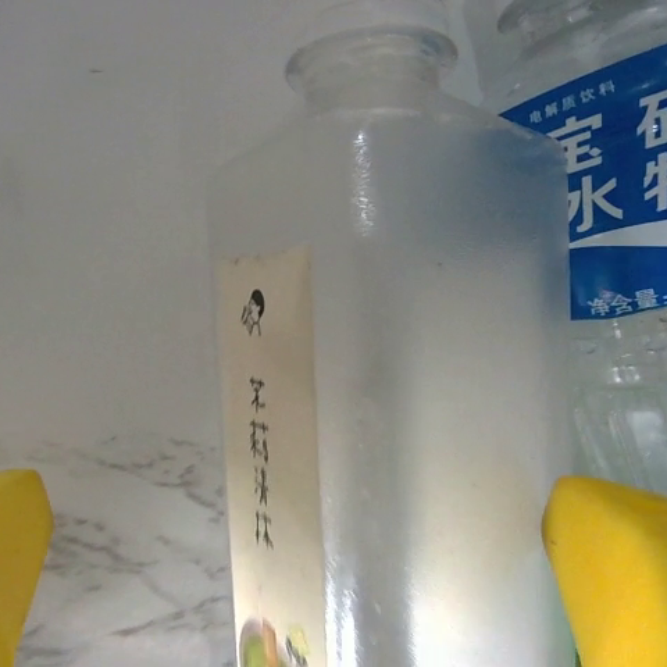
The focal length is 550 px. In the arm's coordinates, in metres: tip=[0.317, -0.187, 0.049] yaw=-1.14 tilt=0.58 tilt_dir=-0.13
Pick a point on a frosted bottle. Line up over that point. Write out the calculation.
Frosted bottle: pixel (403, 346)
Where the gripper would land: (295, 500)
Error right in the image ≈ 0.011 m
Error up in the image ≈ 0.028 m
Image right, in the arm's axes = (cos(yaw), sin(yaw)) = (cos(-1.14), sin(-1.14)) = (0.418, -0.909)
Image up, in the arm's axes = (-sin(yaw), cos(yaw)) = (0.909, 0.418)
Move = error right * image right + error up * image up = 0.011 * (0.418, -0.909) + 0.028 * (0.909, 0.418) = (0.030, 0.002) m
Target = tip + move = (0.317, -0.187) + (0.030, 0.002) = (0.347, -0.185) m
Length of the move = sqrt(0.030^2 + 0.002^2) = 0.030 m
Lined up already (within 0.02 m)? 0.030 >= 0.02, so no
